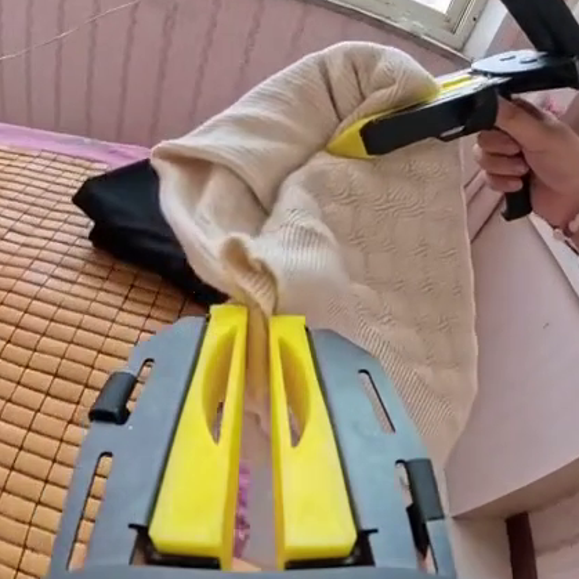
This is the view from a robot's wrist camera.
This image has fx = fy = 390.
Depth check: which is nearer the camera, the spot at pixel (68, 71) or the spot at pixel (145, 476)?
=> The spot at pixel (145, 476).
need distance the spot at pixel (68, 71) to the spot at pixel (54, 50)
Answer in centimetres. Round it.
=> 9 cm.
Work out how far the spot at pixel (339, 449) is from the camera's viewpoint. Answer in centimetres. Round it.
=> 8 cm.
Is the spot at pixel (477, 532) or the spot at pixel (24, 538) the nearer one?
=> The spot at pixel (24, 538).
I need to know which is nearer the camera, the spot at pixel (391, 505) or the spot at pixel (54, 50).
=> The spot at pixel (391, 505).
